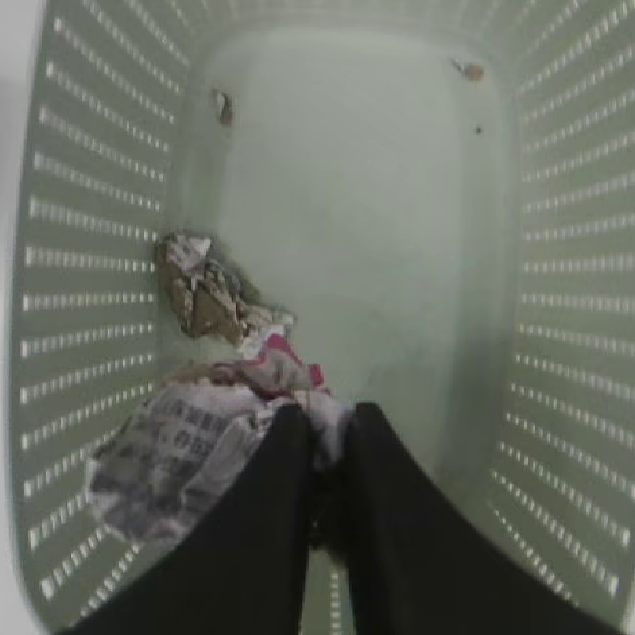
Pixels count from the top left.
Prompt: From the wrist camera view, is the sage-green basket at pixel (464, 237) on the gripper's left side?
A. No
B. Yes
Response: A

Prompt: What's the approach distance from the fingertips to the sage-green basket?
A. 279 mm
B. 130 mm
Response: B

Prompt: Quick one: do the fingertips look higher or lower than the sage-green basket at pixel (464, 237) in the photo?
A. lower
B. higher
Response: A

